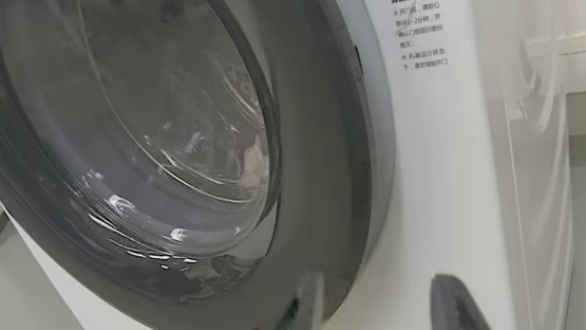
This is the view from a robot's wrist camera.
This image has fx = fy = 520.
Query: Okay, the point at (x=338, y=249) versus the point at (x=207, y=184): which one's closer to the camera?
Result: The point at (x=338, y=249)
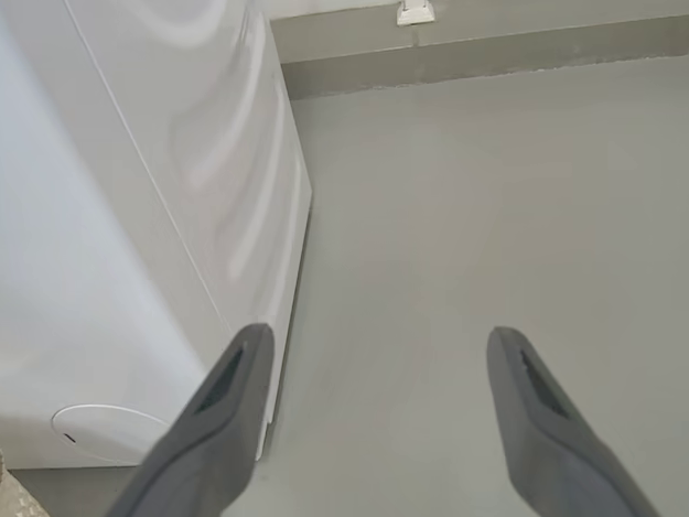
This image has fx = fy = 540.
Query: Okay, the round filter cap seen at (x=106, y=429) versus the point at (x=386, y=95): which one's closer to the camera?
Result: The round filter cap seen at (x=106, y=429)
